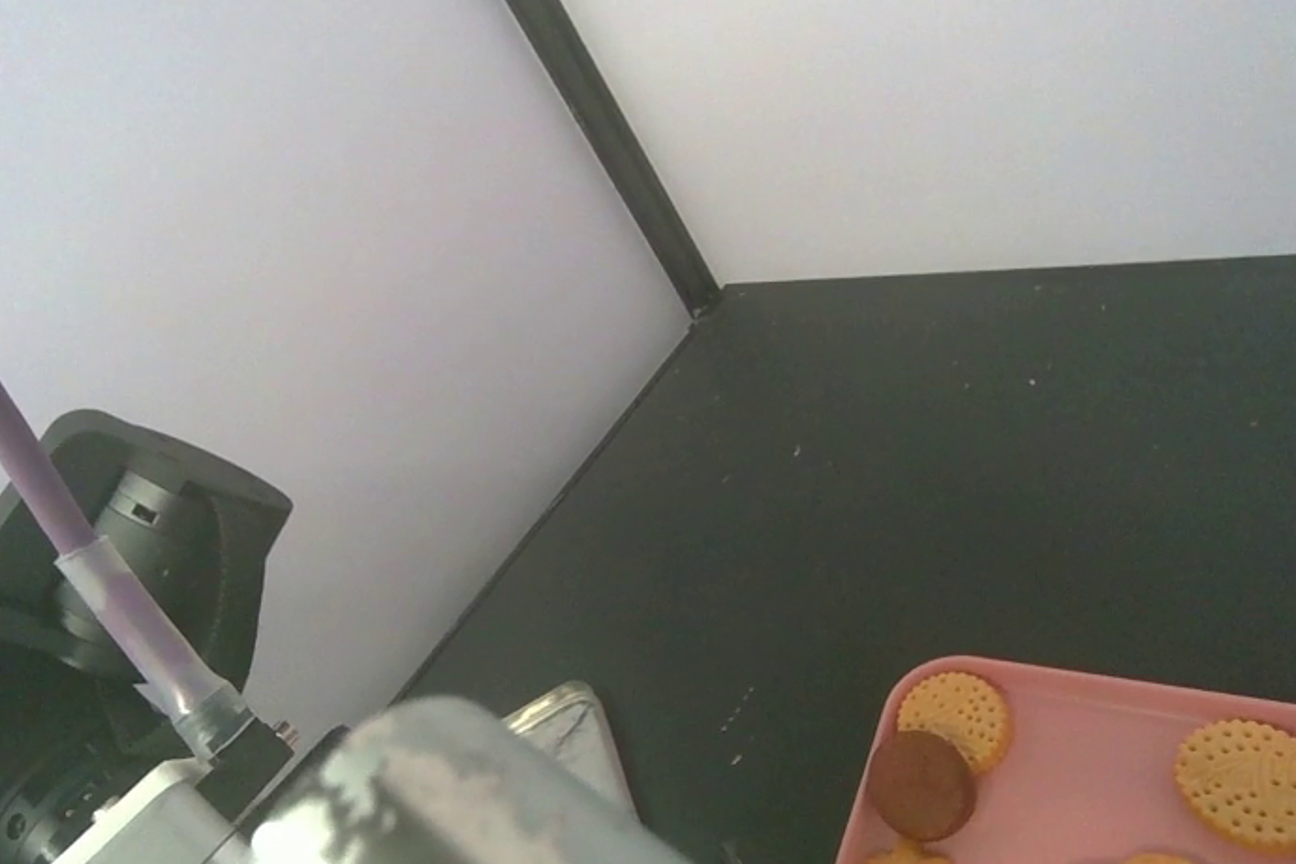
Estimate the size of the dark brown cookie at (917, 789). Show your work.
Physical size ~ 4.3 cm
Opposite edges: (885, 821), (957, 750)
Apparent size = sqrt((957 - 885)**2 + (821 - 750)**2) = 101 px
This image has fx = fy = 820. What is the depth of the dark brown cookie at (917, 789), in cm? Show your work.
Depth = focal length * physical size / apparent size = 820 * 4.3 / 101 = 34.9 cm
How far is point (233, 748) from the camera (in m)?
0.147
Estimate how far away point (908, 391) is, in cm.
55.5
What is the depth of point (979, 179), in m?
0.580
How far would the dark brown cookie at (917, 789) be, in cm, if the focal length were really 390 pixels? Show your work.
Depth = focal length * physical size / apparent size = 390 * 4.3 / 101 = 16.6 cm
